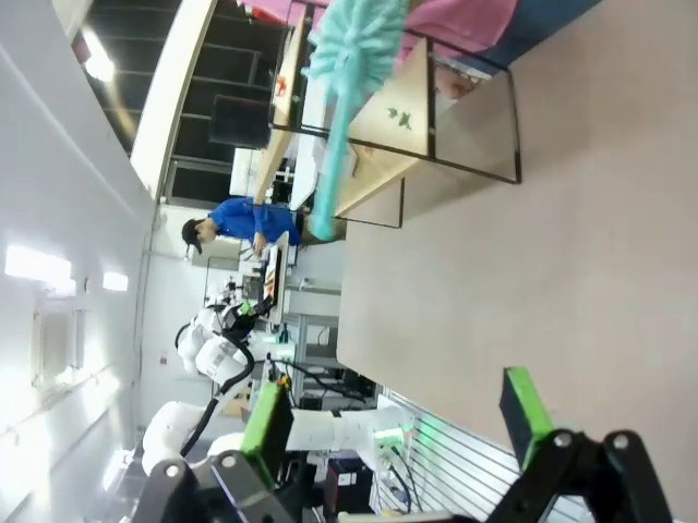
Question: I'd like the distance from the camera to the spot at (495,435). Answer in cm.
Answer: ~50.7 cm.

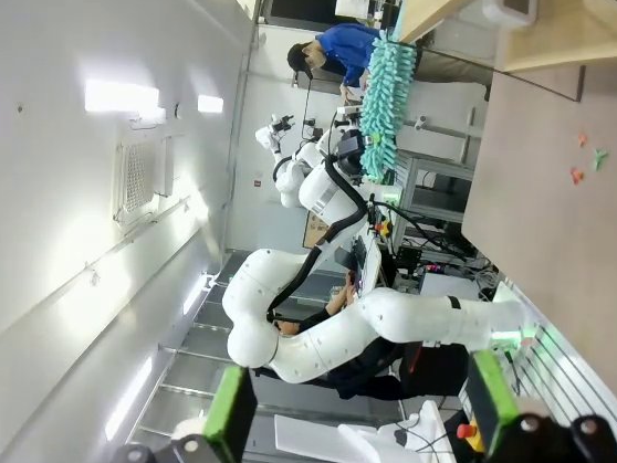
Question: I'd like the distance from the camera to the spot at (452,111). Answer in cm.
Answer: ~300.9 cm.

